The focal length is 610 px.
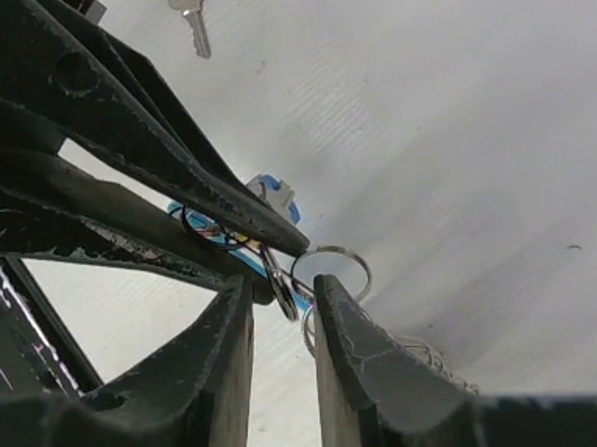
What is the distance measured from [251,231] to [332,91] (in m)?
0.183

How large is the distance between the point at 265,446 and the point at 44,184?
0.770 ft

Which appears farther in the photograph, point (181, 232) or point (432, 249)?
point (432, 249)

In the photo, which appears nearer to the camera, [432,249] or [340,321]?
[340,321]

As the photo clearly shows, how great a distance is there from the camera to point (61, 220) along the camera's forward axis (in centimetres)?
13.2

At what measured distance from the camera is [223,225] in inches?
6.03

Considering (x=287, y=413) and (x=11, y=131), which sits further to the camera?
(x=287, y=413)

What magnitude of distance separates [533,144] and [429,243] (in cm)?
7.0

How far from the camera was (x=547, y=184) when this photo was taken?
0.965 ft

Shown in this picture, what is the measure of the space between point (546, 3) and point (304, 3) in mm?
122

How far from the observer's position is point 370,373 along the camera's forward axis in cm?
8.7

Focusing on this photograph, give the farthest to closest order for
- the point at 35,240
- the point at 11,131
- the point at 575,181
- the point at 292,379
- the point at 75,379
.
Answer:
the point at 75,379 > the point at 292,379 > the point at 575,181 > the point at 11,131 > the point at 35,240

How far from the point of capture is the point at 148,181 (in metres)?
0.137

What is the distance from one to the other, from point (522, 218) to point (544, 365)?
7.1 centimetres

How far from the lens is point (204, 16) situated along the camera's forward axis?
34.0cm

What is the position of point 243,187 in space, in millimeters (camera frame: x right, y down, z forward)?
(-15, -10, 167)

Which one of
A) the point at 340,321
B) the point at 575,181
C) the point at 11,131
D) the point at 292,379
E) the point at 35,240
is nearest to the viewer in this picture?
the point at 340,321

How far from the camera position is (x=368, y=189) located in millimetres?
316

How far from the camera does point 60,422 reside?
3.3 centimetres

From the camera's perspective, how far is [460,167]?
0.998 feet

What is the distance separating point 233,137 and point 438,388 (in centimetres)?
26.9

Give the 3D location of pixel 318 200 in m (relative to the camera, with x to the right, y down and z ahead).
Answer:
(0.011, -0.012, 0.322)

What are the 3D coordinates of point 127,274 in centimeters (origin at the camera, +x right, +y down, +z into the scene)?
(-9.9, 3.0, 35.1)
